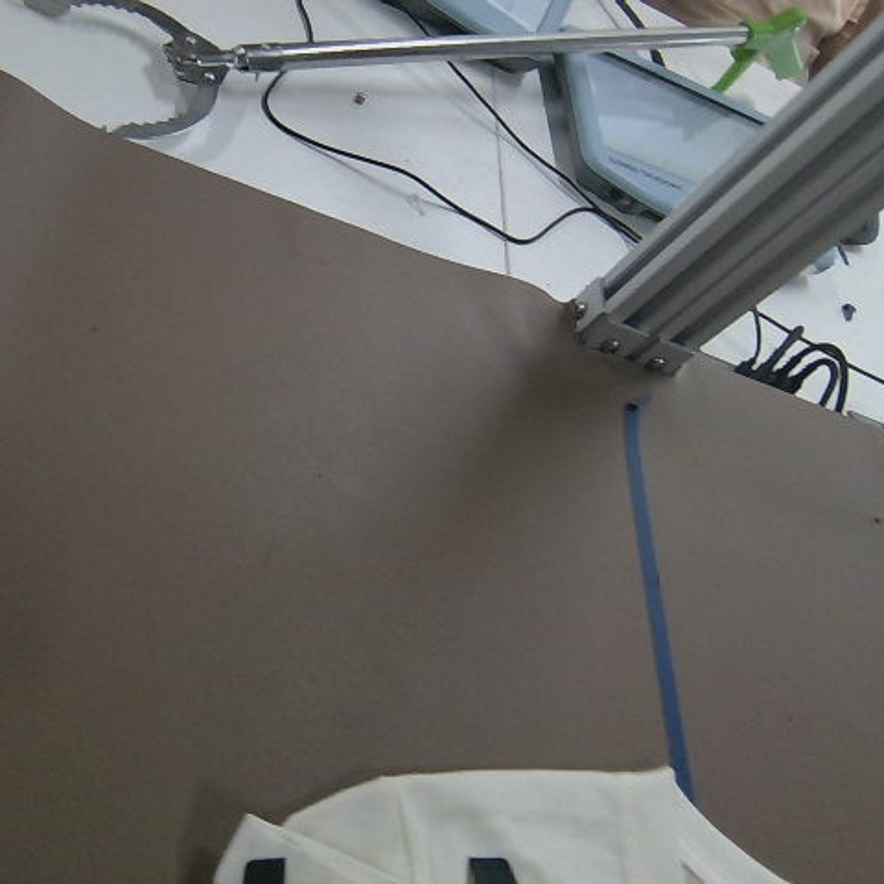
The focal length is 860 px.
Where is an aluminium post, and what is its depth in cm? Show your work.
Location: (761, 229)
Endpoints: (732, 158), (822, 253)
Span in pixels = sqrt((822 - 732)^2 + (253 - 158)^2) = 131 px
Physical span ≈ 6.3 cm
Distance from the camera = focal length * physical span / span in pixels = 860 * 6.3 / 131 = 41.4 cm
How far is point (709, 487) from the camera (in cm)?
47.8
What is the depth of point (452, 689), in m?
0.343
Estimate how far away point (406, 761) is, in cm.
32.0
